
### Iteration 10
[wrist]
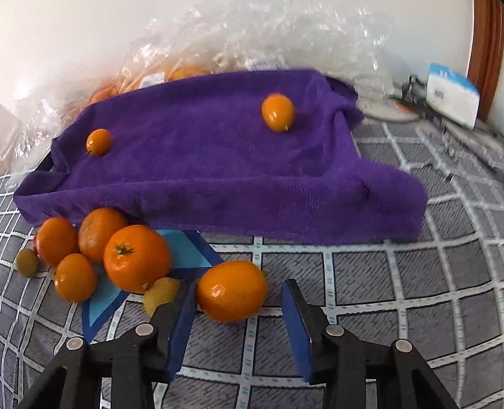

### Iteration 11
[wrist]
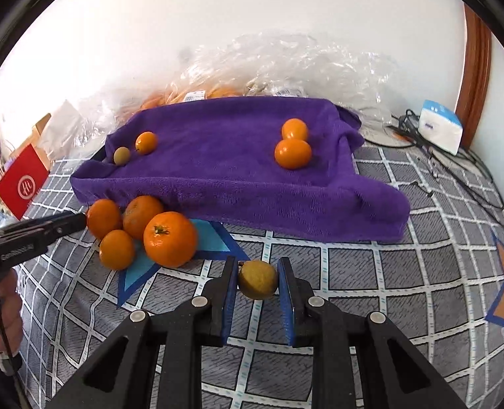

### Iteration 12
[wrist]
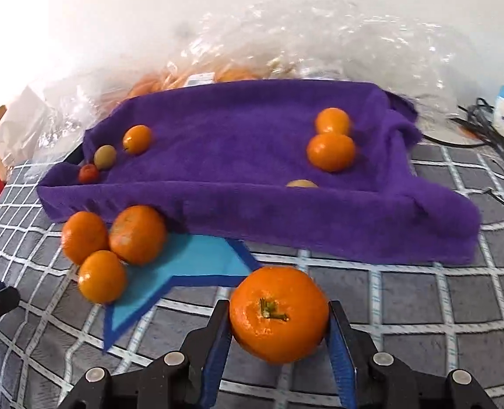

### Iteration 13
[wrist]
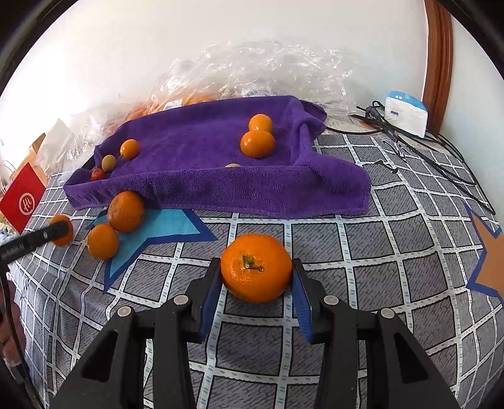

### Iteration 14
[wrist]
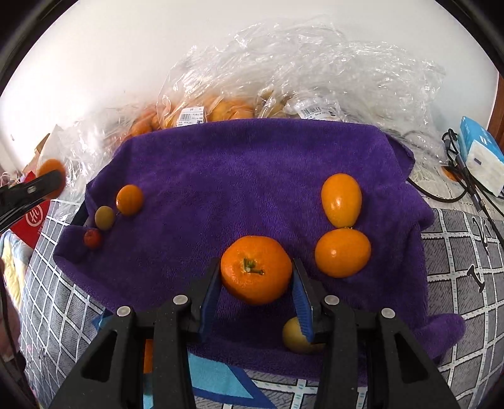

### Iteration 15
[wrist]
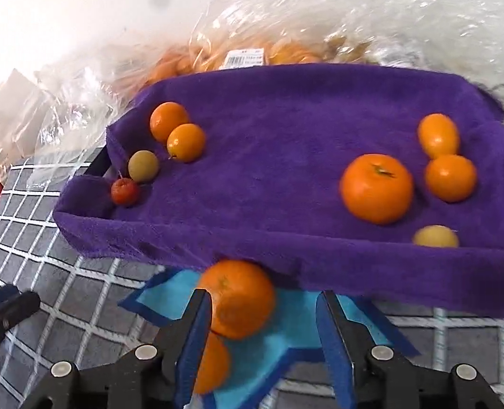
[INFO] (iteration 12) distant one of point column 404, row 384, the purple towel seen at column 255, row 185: purple towel seen at column 255, row 185
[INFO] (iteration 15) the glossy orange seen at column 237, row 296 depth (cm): 12.8
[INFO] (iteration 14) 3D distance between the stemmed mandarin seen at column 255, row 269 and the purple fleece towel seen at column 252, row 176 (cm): 10.7
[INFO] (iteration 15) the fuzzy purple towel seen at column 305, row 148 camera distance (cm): 22.0
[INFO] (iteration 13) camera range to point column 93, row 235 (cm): 12.6
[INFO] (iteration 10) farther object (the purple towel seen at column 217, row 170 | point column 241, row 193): purple towel seen at column 217, row 170
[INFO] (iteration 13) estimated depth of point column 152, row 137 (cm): 28.7
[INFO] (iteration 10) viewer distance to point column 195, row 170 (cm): 19.1
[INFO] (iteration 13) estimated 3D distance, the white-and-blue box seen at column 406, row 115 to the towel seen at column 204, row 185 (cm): 35.8
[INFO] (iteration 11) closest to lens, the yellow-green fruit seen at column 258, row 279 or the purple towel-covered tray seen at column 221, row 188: yellow-green fruit
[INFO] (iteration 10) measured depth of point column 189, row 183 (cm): 13.5
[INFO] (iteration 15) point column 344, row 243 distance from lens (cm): 12.4
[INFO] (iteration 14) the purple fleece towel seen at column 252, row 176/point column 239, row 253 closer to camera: point column 239, row 253
